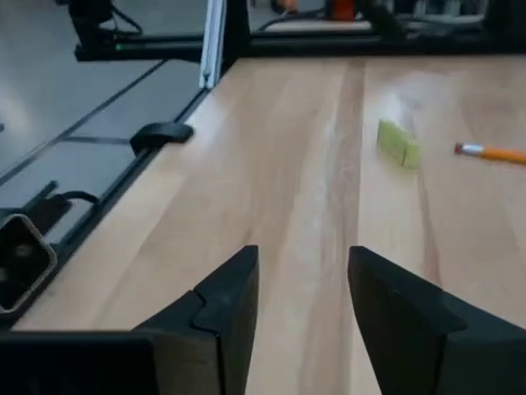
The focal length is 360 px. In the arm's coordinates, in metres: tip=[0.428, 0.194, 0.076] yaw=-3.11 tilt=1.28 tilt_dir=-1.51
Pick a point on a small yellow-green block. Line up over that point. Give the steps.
Small yellow-green block: pixel (397, 143)
Where the gripper would land: (312, 386)
Error right in the image ≈ 0.086 m
Error up in the image ≈ 0.178 m
Image right, in the arm's axes = (cos(yaw), sin(yaw)) = (cos(-3.11), sin(-3.11)) = (-1.000, -0.032)
Image up, in the arm's axes = (-sin(yaw), cos(yaw)) = (0.032, -1.000)
Move = error right · image right + error up · image up = 0.086 · (-1.000, -0.032) + 0.178 · (0.032, -1.000) = (-0.080, -0.181) m
Goal = tip + move = (0.428, 0.194) + (-0.080, -0.181) = (0.348, 0.013) m
Length of the move = √((-0.080)² + (-0.181)²) = 0.198 m
Already lined up (within 0.02 m)? 0.198 ≥ 0.02, so no
